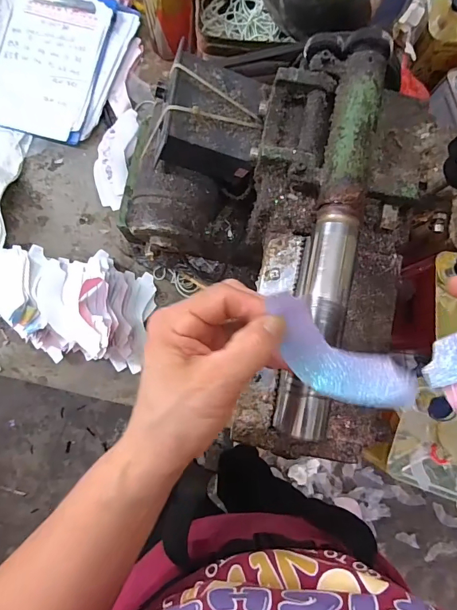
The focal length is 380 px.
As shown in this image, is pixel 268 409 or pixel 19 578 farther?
pixel 268 409

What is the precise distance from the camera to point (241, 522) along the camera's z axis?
0.382 m

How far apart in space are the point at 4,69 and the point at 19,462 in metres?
1.080

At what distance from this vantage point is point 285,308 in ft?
0.732

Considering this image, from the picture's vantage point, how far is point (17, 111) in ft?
1.797

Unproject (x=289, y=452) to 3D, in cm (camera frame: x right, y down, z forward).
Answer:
(5.0, 12.0, 30.8)

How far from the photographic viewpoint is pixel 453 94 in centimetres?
102.4

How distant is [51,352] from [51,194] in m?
0.224

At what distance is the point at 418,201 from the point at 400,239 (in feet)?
0.132

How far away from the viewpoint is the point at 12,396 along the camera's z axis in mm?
1143

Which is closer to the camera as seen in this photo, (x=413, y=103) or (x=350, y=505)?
(x=413, y=103)

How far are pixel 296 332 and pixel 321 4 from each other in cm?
35.4

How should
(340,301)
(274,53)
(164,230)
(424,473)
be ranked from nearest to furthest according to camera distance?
(340,301)
(164,230)
(274,53)
(424,473)

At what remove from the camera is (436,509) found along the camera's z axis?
47.41 inches

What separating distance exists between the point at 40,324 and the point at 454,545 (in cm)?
141.4

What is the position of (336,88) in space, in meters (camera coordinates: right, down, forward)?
(0.091, -0.183, 0.319)

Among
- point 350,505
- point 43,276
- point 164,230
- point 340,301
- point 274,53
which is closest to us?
point 340,301

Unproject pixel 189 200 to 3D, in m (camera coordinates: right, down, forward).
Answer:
(-0.039, -0.106, 0.388)

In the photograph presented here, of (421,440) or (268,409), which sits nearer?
(268,409)

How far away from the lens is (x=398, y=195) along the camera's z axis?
0.998 feet

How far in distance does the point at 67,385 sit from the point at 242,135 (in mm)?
395

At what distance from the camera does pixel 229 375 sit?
7.76 inches

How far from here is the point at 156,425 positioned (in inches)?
7.88
